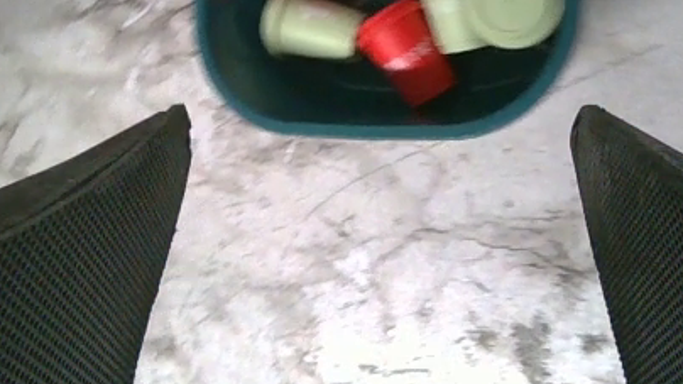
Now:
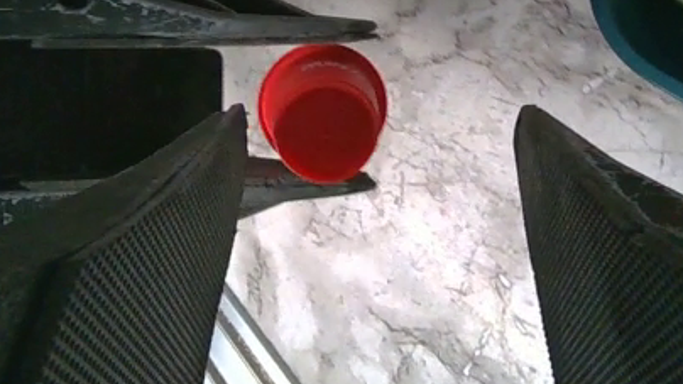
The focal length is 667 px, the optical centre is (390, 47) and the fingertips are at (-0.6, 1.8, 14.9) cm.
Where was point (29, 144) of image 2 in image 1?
out of view
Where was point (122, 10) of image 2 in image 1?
out of view
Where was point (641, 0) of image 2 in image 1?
[277, 69]
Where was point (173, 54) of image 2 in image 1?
out of view
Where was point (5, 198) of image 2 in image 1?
out of view
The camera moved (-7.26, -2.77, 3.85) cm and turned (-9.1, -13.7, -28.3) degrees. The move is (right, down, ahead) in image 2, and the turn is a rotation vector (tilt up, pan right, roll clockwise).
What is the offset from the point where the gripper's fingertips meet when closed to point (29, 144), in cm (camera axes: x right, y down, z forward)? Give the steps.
Same point in image 1: out of view, so can't triangulate
Depth ≈ 19.5 cm
Right of the camera ≈ -10.7 cm
Down from the camera ≈ 2.9 cm
Offset = (right, down, depth) − fingertips = (-10.7, 2.9, 19.5) − (-0.6, 1.8, 14.9) = (-10.1, 1.1, 4.6) cm
Between the fingers? no
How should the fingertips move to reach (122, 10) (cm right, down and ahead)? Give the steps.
Same point in image 1: out of view, so can't triangulate
Depth ≈ 18.2 cm
Right of the camera = (x − centre x) × depth / focal length = (122 − 390) × 18.2 / 667 = -7.3 cm
Down from the camera = (y − centre y) × depth / focal length = (10 − 47) × 18.2 / 667 = -1.0 cm
Offset = (right, down, depth) − fingertips = (-7.3, -1.0, 18.2) − (-0.6, 1.8, 14.9) = (-6.7, -2.8, 3.3) cm
Between the fingers? no
